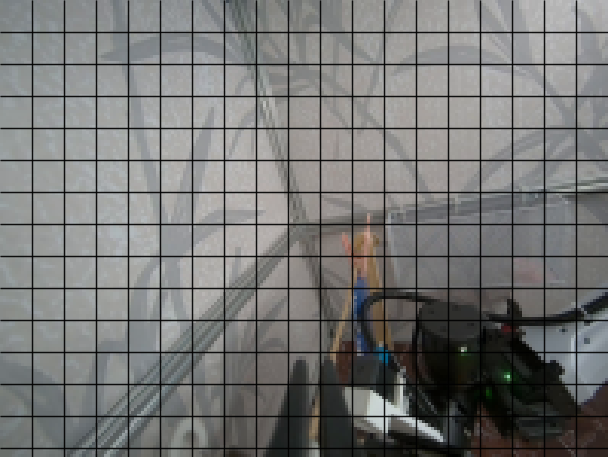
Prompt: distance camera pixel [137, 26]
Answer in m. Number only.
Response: 0.405

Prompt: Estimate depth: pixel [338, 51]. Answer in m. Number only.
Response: 0.620

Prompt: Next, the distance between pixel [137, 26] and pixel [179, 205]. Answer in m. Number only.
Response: 0.263

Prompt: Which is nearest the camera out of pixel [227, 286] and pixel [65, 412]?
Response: pixel [65, 412]

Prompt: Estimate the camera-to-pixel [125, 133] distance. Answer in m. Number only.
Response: 0.370

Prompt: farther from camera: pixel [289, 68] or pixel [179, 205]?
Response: pixel [289, 68]

